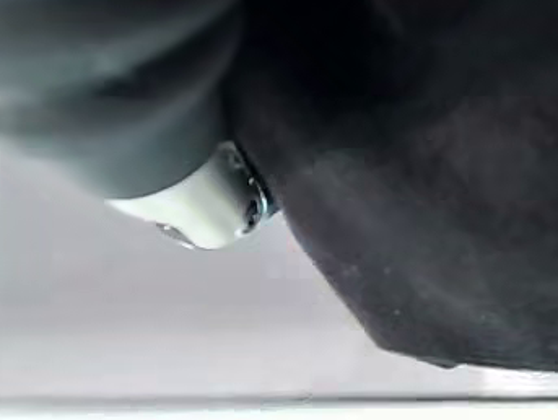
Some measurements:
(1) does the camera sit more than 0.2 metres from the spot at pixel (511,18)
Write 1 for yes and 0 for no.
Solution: 0
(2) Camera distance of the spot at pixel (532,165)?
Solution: 0.090 metres
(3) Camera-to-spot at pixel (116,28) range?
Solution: 0.082 metres
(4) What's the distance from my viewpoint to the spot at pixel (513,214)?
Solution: 0.089 metres
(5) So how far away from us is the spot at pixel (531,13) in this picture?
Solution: 0.084 metres
